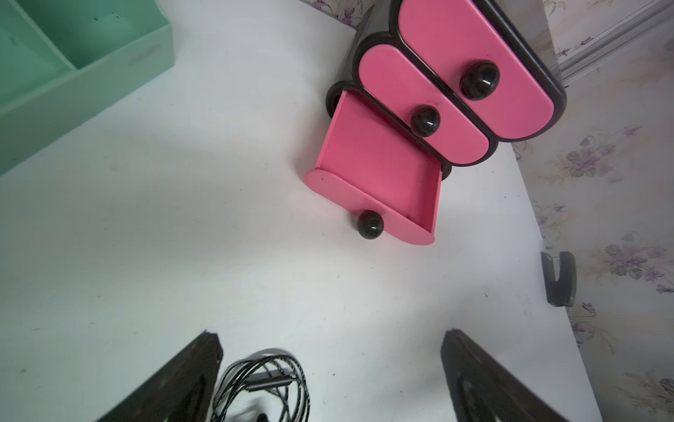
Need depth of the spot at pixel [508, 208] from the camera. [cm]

50.1

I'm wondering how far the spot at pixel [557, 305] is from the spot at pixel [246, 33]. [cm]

70.3

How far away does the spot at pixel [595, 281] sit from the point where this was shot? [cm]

52.7

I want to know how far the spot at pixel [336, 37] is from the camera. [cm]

37.4

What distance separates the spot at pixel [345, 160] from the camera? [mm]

294

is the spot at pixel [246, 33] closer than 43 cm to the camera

yes

